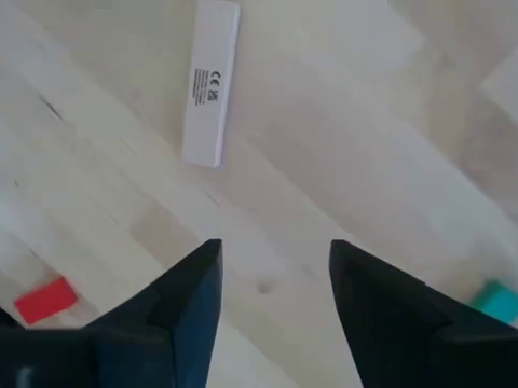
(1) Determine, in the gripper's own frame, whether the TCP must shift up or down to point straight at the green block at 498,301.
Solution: down
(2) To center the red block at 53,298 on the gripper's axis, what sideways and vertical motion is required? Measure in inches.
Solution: 8.3 left and 6.7 down
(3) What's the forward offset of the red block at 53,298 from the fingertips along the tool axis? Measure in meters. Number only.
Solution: 0.201
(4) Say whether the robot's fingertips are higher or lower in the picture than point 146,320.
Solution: higher
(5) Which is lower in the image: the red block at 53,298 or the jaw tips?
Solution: the red block at 53,298
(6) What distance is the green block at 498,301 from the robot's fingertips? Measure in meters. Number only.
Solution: 0.254
